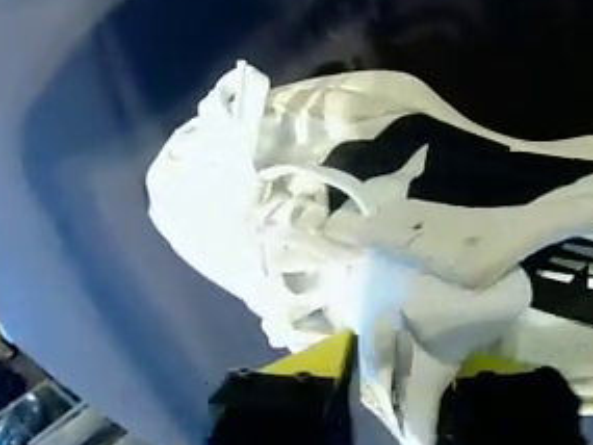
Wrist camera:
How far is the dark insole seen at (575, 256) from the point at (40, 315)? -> They're about 602mm apart.
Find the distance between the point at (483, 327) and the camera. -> The depth is 94mm.
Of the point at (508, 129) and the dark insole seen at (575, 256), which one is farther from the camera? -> The point at (508, 129) is further away.
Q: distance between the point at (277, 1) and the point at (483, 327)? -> Somewhere around 186mm.
